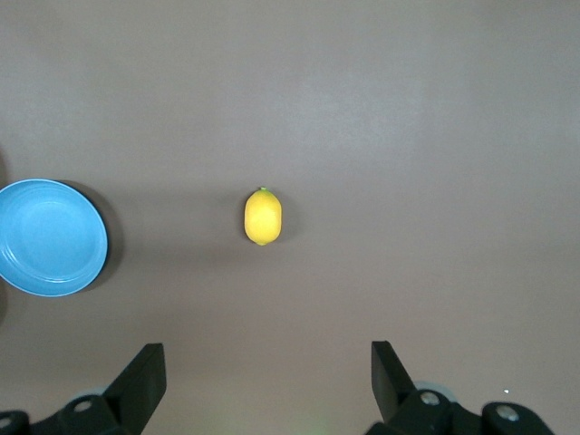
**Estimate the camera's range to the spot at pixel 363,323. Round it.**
0.64 m.

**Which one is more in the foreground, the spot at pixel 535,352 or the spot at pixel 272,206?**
The spot at pixel 272,206.

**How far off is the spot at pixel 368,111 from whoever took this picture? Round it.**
0.57 m.

